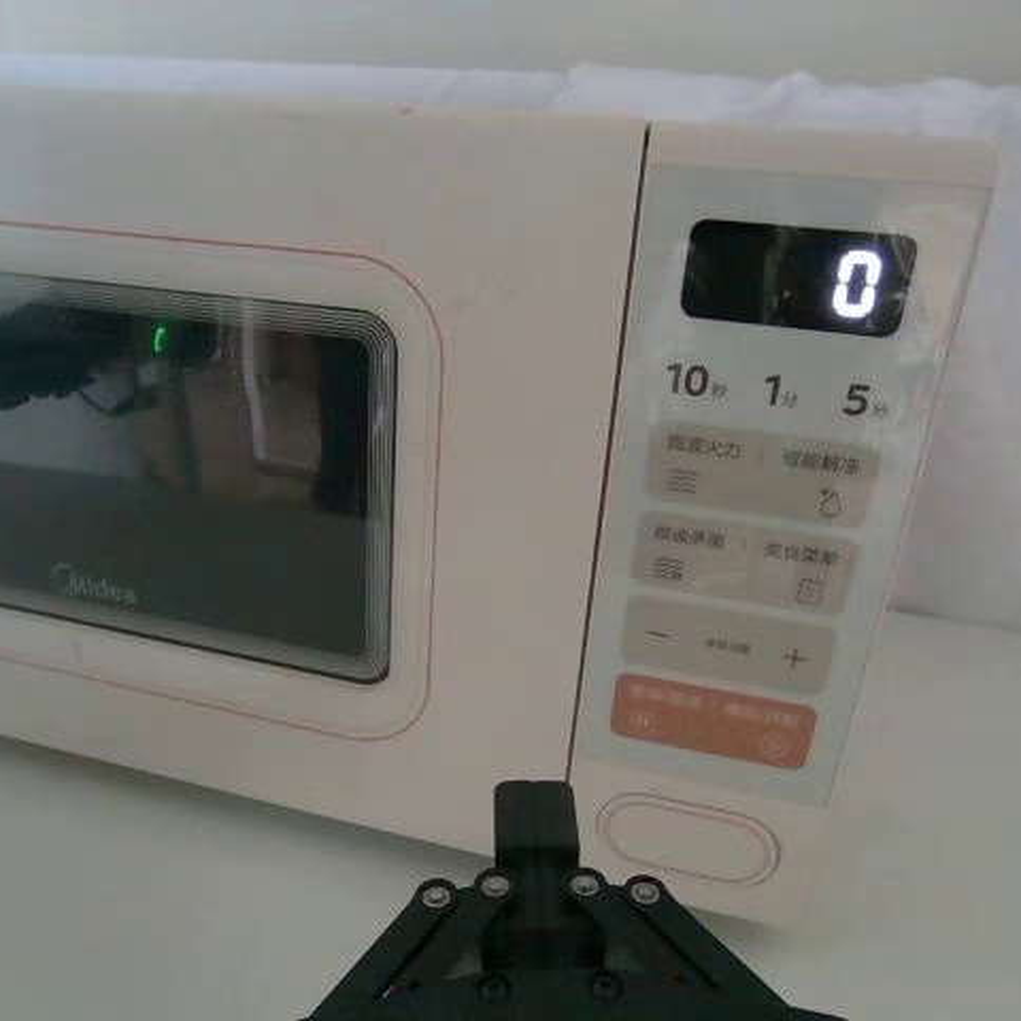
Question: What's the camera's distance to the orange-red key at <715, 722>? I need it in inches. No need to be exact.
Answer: Its depth is about 10 in.

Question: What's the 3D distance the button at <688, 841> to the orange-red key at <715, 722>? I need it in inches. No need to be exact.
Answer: It's about 2 in.

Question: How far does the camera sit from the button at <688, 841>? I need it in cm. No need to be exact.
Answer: Roughly 27 cm from the viewpoint.

